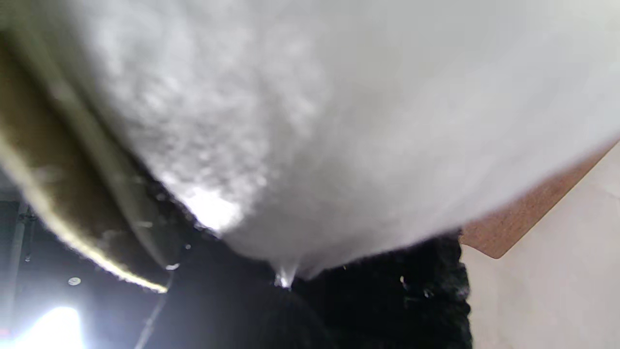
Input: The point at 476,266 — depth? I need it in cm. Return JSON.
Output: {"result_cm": 41.5}
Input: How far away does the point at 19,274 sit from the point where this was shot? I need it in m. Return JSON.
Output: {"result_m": 2.241}
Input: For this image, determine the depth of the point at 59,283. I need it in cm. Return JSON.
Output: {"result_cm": 246.5}
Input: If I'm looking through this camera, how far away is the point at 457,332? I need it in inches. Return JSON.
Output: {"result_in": 3.6}
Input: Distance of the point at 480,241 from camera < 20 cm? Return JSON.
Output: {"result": false}
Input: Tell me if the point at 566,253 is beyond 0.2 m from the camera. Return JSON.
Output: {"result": true}
